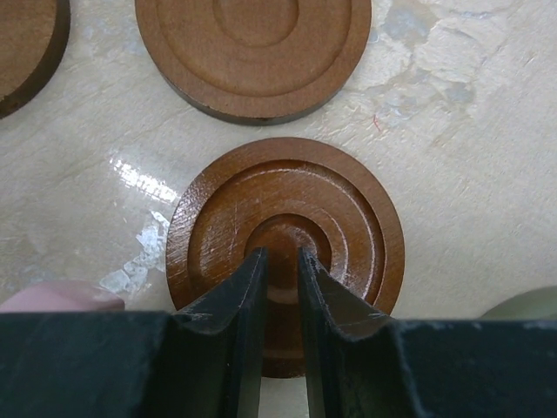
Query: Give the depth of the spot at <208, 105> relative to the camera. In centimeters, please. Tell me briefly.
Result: Seen from the camera, the spot at <208, 105> lies at a depth of 15.5 centimeters.
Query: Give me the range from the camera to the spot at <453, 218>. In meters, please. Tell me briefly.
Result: The estimated depth of the spot at <453, 218> from the camera is 0.174 meters.
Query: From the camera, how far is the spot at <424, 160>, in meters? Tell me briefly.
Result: From where the picture was taken, the spot at <424, 160> is about 0.174 meters away.
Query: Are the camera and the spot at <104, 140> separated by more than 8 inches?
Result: No.
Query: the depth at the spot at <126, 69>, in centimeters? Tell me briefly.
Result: Along the camera's viewing axis, the spot at <126, 69> is 16.2 centimeters out.
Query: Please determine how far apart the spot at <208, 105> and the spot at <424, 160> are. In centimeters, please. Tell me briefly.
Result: The straight-line distance between the spot at <208, 105> and the spot at <424, 160> is 11.0 centimeters.
